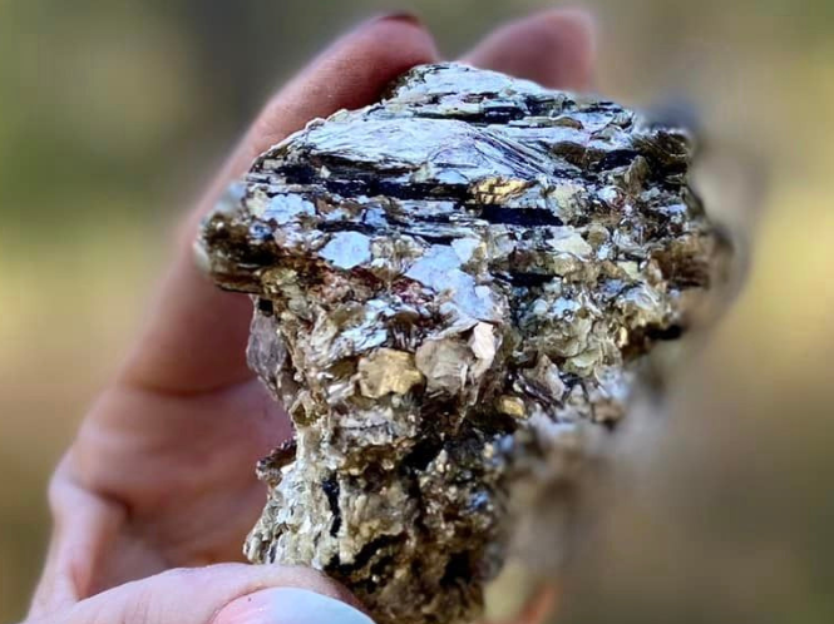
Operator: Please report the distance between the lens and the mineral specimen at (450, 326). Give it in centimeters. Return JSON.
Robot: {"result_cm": 17.2}
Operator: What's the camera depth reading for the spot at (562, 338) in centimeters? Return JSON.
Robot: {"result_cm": 18.1}
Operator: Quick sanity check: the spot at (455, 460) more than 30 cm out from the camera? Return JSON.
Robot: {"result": false}
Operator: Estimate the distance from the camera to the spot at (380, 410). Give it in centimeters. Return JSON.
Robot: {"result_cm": 17.4}
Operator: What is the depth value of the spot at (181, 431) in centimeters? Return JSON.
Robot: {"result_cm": 22.0}
